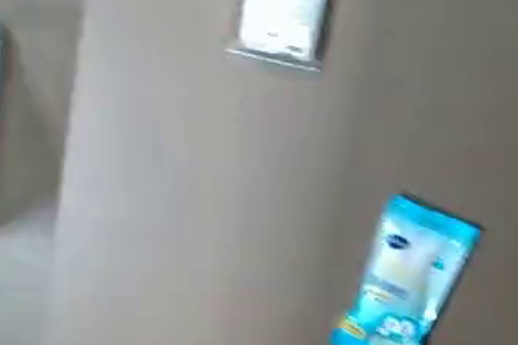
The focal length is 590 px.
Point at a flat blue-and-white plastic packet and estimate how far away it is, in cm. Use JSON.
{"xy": [407, 287], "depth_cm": 61.4}
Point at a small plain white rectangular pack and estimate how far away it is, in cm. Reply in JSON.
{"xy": [284, 2], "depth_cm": 57.0}
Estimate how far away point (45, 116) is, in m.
0.642
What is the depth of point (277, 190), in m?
0.624
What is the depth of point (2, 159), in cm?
65.7
